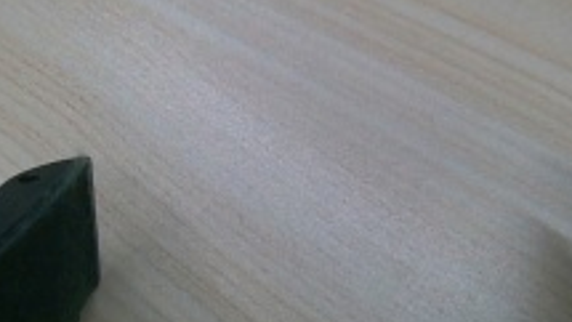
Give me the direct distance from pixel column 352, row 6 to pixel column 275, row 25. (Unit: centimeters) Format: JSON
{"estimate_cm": 1.8}
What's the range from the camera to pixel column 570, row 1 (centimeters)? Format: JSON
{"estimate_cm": 13.1}
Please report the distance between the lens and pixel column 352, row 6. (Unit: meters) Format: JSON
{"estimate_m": 0.130}
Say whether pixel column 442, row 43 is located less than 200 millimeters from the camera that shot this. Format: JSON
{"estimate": true}
